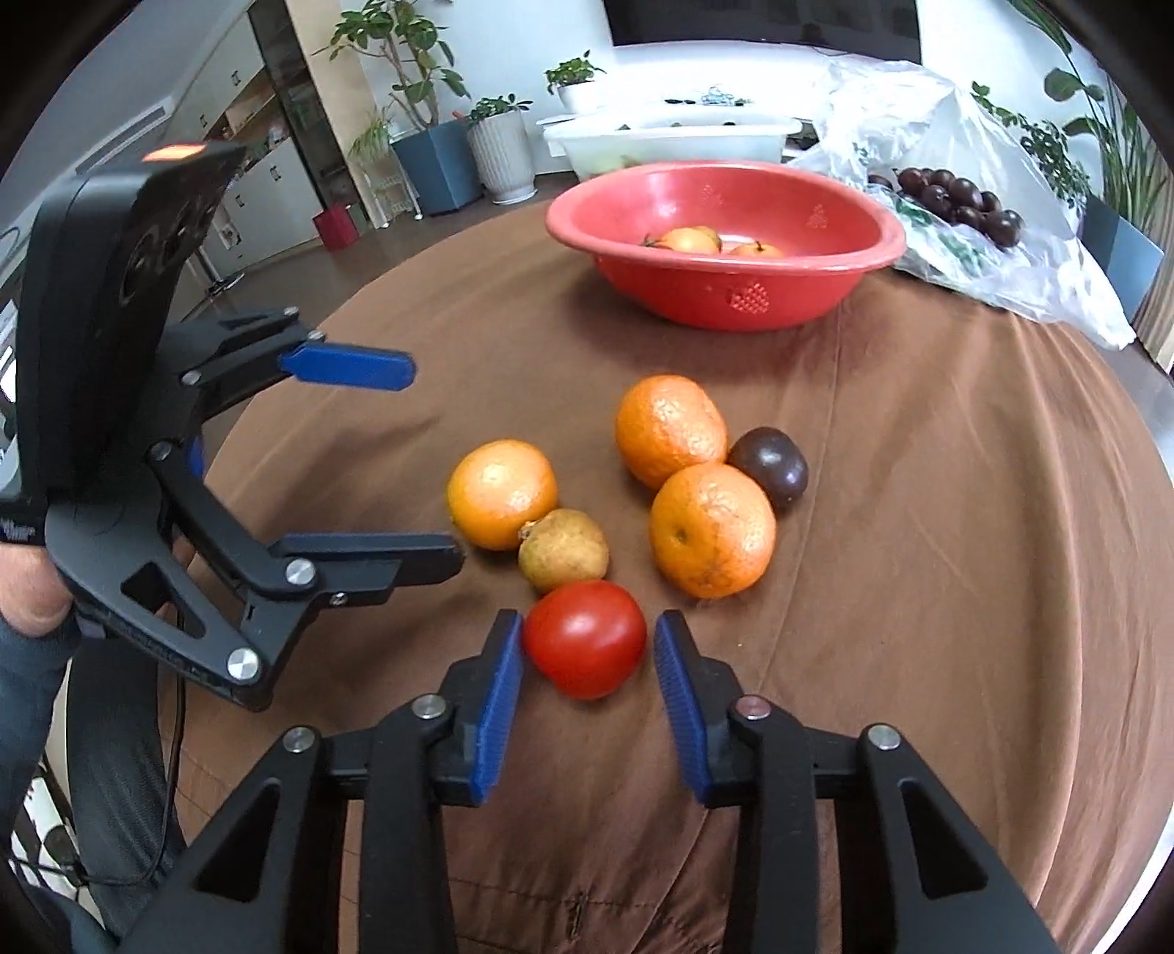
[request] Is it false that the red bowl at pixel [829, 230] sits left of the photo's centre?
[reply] yes
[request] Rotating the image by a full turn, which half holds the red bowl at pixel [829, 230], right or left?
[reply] right
